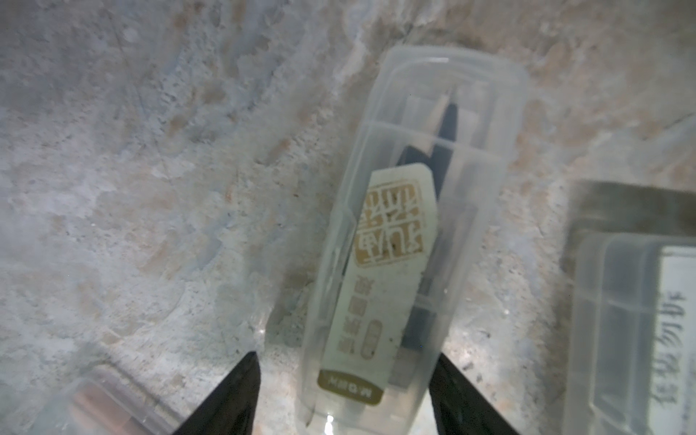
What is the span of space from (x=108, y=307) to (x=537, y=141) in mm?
178

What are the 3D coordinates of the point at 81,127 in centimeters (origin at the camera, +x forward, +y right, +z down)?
(9.4, -10.1, -3.4)

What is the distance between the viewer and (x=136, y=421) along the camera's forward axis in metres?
0.106

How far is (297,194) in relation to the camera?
0.298 ft

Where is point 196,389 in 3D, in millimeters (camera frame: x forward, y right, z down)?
(107, -64, 69)

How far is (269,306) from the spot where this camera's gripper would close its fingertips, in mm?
35

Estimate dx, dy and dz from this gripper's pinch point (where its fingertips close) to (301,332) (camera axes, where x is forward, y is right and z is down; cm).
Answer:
(0.4, -1.7, -0.9)

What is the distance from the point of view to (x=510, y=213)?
8.6 centimetres

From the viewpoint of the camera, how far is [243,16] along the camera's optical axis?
83mm

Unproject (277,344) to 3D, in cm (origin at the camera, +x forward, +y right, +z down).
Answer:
(10.0, -2.7, 4.7)

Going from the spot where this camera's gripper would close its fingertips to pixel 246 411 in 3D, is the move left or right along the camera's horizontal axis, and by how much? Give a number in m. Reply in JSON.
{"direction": "left", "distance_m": 0.033}

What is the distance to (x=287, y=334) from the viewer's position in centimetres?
9.9

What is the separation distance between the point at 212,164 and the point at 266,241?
0.034 metres

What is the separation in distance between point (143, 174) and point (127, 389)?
90 mm

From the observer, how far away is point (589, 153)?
8.1 cm

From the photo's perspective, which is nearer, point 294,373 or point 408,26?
point 408,26

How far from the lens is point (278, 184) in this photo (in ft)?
0.298

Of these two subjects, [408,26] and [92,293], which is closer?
[408,26]

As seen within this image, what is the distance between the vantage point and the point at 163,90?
0.293 feet

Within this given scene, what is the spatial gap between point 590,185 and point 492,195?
32mm

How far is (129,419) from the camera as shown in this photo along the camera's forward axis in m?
0.106

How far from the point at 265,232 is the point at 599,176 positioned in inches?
4.64

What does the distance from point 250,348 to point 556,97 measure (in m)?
0.141

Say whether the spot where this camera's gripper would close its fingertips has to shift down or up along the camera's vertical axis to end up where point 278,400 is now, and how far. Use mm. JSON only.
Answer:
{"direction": "down", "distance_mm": 21}
